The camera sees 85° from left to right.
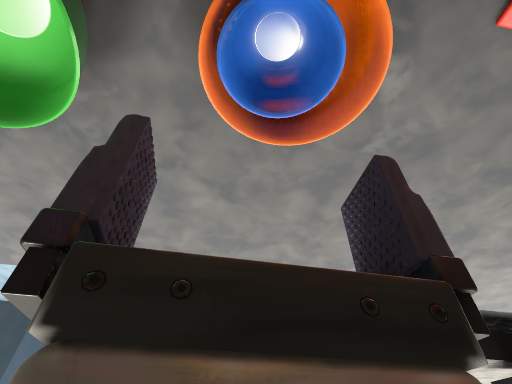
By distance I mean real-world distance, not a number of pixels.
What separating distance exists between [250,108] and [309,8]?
0.07 m

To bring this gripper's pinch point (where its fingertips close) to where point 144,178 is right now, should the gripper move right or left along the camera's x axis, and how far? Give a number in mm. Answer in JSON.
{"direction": "left", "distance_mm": 47}

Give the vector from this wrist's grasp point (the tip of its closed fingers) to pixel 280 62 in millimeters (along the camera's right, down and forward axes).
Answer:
(17, -90, 88)

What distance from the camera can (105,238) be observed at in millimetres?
83

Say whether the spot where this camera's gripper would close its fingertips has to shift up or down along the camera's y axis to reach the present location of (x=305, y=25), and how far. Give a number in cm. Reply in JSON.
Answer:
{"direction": "up", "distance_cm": 10.6}

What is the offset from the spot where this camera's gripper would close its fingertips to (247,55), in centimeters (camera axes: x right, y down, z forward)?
(-0.8, -9.1, 7.9)

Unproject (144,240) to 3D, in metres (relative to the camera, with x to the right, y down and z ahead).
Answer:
(-0.170, 0.074, 0.429)

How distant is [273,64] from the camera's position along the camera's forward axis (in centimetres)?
21.9

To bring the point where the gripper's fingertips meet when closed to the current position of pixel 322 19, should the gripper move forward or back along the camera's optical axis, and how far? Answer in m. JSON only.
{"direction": "forward", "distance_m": 0.052}

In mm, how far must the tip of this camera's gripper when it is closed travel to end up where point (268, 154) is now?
176

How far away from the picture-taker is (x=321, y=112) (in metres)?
0.23

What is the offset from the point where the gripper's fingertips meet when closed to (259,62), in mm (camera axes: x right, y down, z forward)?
(1, -89, 86)

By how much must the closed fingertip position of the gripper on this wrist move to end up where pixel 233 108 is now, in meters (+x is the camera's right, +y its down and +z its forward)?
(-0.019, -0.053, 0.084)

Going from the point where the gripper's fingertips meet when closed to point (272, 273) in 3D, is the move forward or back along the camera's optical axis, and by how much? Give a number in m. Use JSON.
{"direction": "back", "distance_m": 0.064}

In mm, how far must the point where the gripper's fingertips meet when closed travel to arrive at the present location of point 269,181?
203

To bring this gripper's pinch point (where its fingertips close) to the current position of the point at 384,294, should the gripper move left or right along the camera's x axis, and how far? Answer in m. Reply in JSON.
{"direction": "right", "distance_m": 0.030}

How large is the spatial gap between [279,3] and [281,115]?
72 millimetres

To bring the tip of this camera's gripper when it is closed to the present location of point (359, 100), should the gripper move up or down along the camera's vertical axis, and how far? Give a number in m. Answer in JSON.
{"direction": "up", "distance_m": 0.055}

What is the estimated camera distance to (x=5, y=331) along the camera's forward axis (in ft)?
4.87

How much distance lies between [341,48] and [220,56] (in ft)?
0.24
